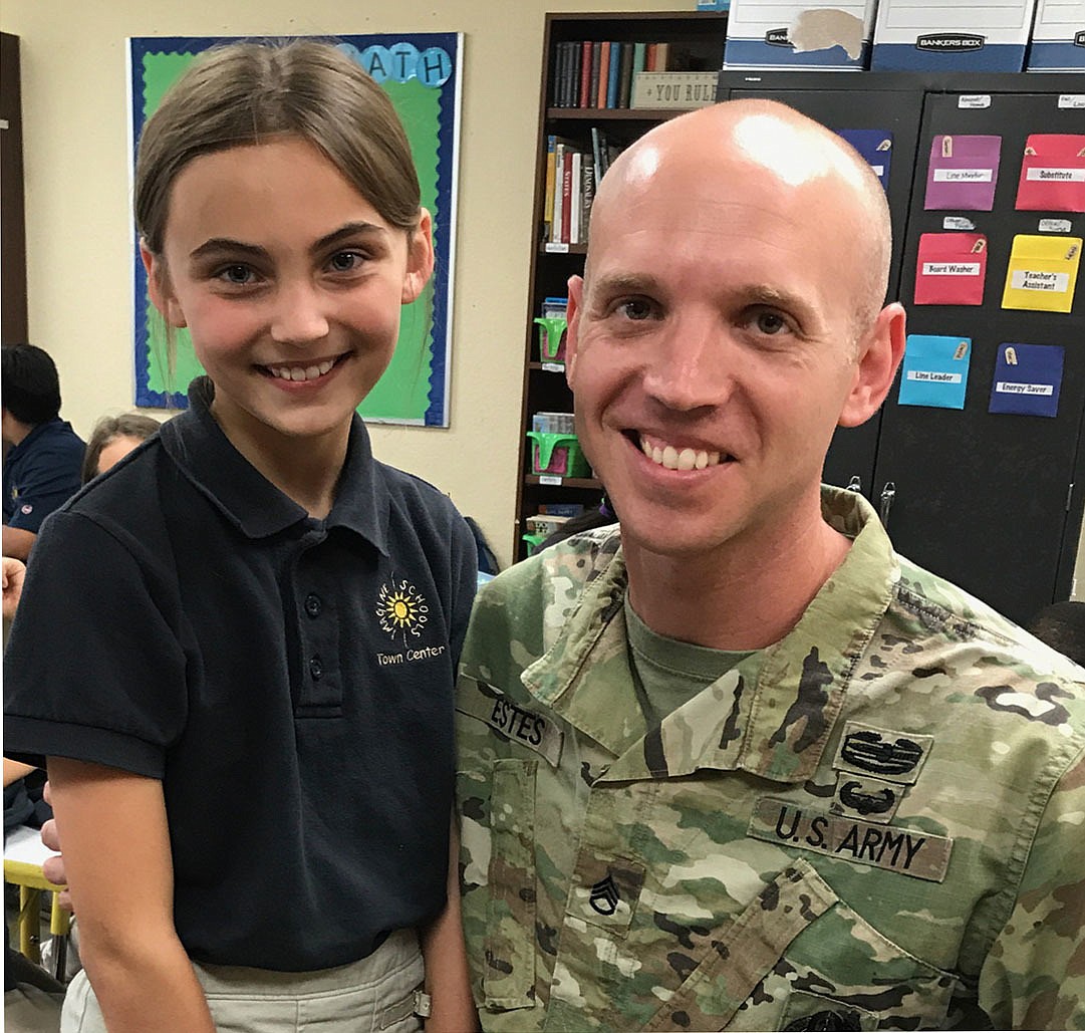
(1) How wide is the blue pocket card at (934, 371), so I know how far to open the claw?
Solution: 13.7 centimetres
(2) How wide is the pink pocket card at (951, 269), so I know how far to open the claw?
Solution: 14.6 centimetres
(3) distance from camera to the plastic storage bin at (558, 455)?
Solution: 372.3 centimetres
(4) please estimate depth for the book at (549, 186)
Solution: 365.5 centimetres
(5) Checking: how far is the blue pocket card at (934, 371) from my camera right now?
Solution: 321.0 centimetres
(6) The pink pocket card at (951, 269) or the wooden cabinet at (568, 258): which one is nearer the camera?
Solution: The pink pocket card
